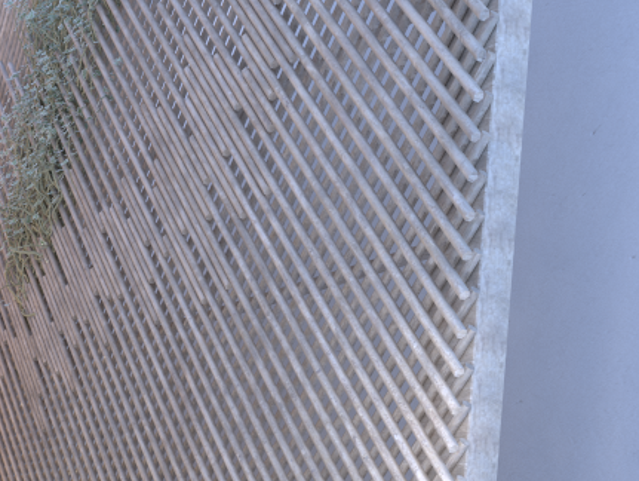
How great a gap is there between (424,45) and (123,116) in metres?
2.15

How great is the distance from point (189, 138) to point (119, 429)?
1.32 m

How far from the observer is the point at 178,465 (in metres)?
5.19

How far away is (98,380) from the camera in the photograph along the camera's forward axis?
6.01m

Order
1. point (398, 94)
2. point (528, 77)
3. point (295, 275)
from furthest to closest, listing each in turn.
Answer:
point (528, 77) > point (295, 275) > point (398, 94)

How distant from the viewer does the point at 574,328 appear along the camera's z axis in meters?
4.96

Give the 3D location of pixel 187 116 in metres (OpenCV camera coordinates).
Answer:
(-0.55, -0.47, 5.56)

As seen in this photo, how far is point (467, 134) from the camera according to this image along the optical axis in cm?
398

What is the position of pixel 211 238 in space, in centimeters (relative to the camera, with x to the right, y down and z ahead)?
(-43, 0, 522)

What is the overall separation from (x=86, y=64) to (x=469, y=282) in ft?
10.4

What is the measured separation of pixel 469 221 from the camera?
3987mm

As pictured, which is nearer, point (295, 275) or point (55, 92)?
point (295, 275)

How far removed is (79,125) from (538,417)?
2852 millimetres

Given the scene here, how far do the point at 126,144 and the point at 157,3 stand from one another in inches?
22.8

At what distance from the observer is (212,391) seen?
504 centimetres

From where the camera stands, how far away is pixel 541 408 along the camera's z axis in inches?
198

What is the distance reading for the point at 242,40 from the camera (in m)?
5.26

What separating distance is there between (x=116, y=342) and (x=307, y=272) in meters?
1.76

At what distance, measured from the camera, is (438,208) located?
4.03 meters

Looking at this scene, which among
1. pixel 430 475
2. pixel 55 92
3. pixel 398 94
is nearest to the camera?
pixel 430 475

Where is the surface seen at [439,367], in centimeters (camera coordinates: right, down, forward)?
(38, 39, 400)

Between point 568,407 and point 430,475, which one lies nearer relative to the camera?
point 430,475

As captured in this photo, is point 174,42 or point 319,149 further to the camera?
point 174,42
